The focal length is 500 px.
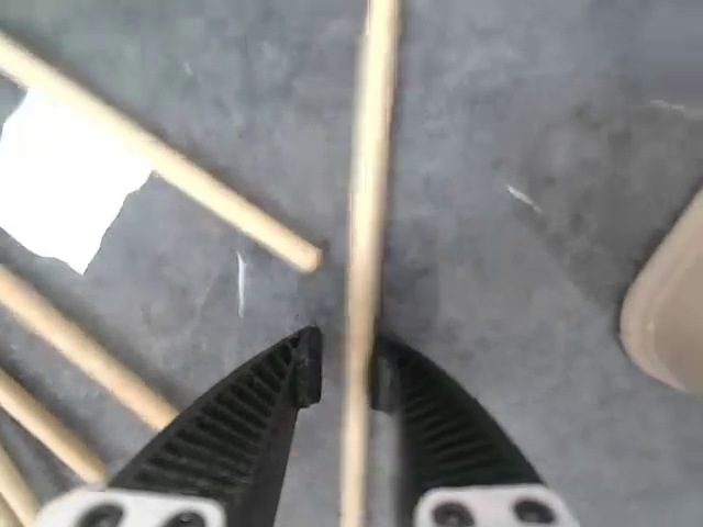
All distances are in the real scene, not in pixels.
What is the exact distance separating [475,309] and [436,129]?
4.6 centimetres

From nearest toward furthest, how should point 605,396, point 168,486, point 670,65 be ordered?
point 168,486, point 670,65, point 605,396

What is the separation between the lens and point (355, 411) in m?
0.133

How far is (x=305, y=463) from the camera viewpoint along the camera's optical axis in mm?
143

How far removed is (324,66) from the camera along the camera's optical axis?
4.17 inches

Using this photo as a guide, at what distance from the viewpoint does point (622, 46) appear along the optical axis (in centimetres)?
10.3

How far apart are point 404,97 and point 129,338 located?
0.302 feet

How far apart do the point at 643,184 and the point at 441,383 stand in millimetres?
64

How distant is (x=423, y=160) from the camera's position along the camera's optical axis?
0.371 ft

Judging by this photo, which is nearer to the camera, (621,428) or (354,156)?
(354,156)

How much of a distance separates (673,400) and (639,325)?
3.0cm

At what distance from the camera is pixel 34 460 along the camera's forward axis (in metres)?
0.140

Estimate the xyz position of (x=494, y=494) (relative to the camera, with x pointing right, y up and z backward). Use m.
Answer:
(0.023, -0.036, -0.076)

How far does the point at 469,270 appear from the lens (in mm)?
122

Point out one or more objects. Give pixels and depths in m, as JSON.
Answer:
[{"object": "single chopstick", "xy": [368, 165], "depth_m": 0.111}]

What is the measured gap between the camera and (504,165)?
112mm

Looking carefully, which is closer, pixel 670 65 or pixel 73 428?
pixel 670 65

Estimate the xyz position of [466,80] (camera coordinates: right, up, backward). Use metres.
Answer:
(0.026, 0.038, -0.107)
